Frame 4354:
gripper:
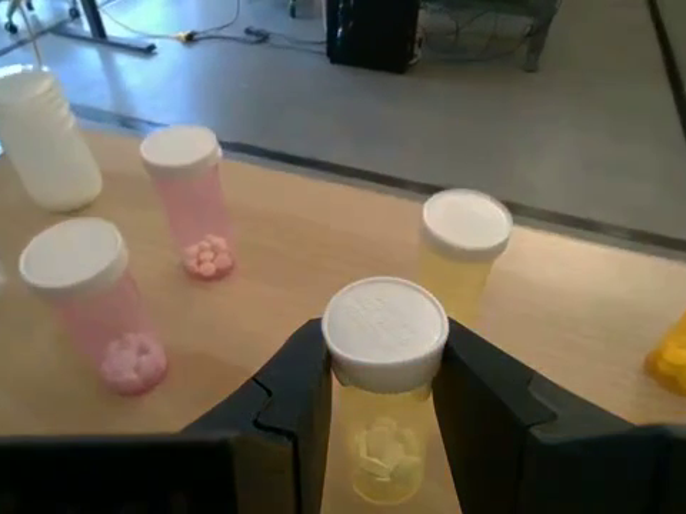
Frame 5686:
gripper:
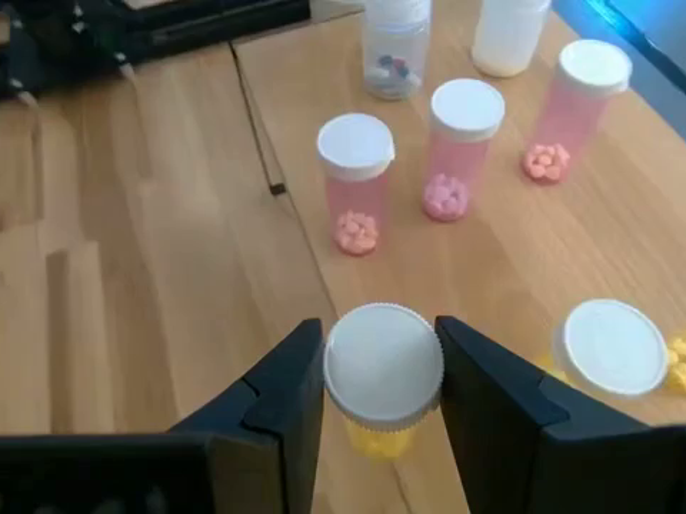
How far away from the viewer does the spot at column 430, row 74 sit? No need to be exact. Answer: 27 cm
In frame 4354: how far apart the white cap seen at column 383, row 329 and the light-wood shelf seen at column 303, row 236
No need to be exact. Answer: 13 cm
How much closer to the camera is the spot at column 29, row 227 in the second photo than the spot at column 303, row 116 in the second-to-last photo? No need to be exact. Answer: 184 cm
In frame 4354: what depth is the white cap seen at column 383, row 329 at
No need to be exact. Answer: 9 cm
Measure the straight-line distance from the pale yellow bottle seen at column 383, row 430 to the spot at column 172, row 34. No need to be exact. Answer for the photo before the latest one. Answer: 330 cm
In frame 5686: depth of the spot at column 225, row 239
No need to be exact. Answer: 39 cm
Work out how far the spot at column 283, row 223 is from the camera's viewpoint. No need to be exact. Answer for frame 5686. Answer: 40 cm
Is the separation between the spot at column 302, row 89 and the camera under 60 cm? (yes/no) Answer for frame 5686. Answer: yes
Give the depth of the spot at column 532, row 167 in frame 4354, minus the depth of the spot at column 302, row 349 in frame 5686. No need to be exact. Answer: 194 cm
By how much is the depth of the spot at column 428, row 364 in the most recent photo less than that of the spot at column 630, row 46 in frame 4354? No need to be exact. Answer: 294 cm
